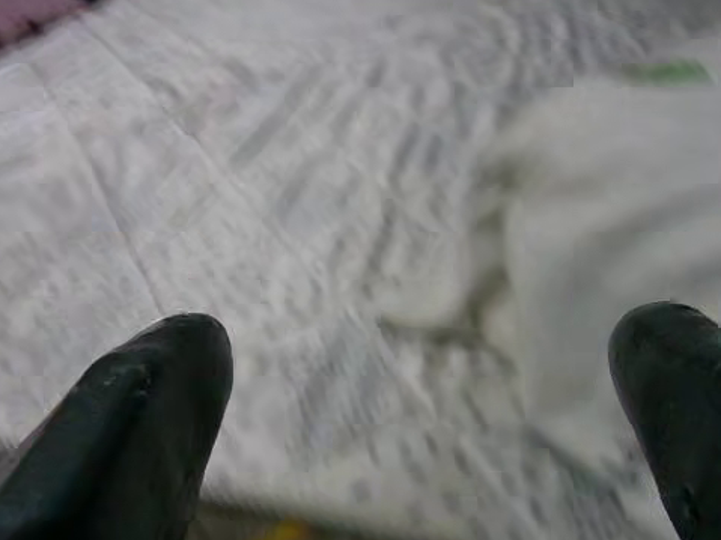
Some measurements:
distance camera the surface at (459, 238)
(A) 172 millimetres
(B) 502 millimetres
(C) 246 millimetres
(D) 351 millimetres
D
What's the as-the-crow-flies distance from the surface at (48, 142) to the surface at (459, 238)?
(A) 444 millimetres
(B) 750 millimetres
A
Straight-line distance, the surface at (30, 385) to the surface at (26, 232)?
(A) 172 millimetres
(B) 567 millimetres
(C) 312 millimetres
A
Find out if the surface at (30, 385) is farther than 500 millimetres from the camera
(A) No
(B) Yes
A
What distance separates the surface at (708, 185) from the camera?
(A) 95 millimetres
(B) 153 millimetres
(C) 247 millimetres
C
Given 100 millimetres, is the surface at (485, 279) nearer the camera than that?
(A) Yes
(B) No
B
